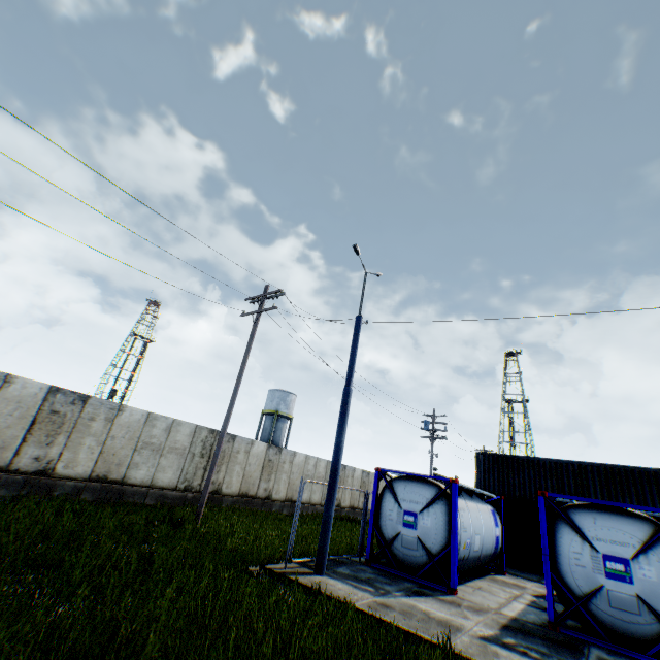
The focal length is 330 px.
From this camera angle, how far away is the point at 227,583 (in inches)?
240

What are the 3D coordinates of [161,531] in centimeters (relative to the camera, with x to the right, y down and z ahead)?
(-492, 588, 962)

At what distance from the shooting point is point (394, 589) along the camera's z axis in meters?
8.66

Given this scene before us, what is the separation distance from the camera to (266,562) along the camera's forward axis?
894 cm

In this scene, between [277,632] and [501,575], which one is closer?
[277,632]

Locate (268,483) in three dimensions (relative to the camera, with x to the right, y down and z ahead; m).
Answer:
(-3.58, 8.93, 19.25)

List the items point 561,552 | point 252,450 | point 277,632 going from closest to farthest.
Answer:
1. point 277,632
2. point 561,552
3. point 252,450

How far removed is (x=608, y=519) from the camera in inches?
326

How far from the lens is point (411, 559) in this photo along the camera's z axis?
10.4 m

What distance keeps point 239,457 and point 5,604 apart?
13841 millimetres

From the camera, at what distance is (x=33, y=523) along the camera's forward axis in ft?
24.9

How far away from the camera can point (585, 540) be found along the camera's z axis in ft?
27.2

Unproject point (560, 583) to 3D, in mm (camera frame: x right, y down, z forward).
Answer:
(5729, 6293, 8203)

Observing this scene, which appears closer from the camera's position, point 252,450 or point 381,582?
point 381,582

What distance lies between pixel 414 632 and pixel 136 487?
12.2m

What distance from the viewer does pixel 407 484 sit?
11.5m

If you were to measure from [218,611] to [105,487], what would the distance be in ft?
34.4

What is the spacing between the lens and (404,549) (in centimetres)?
1056

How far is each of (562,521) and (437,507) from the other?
3.33 metres

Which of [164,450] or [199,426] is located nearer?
[164,450]

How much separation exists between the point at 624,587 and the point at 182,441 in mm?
15810

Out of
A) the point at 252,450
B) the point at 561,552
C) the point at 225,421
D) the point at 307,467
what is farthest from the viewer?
the point at 307,467

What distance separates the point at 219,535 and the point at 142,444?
21.4ft
